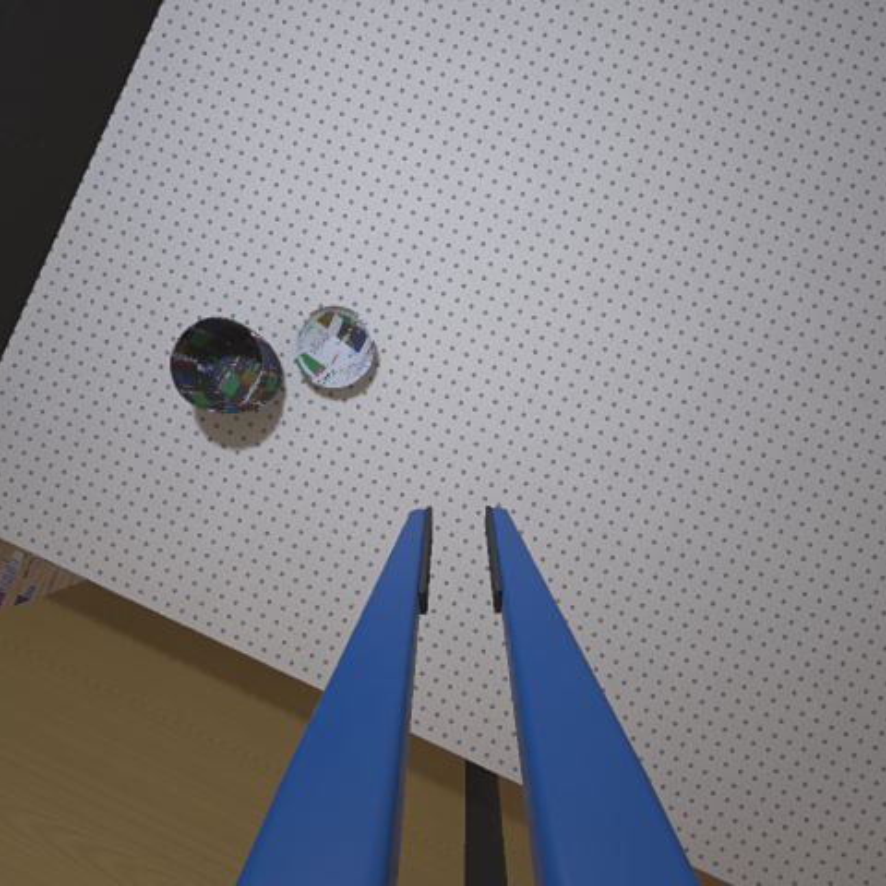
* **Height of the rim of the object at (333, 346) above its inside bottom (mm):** 19
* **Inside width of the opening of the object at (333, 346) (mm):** 74
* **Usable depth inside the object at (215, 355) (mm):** 56
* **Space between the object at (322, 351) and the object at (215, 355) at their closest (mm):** 16
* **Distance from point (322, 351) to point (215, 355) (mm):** 108
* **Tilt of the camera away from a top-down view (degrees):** 3
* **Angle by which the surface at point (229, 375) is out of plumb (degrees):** 90
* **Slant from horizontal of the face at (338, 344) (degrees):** 2
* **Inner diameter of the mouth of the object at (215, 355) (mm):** 83
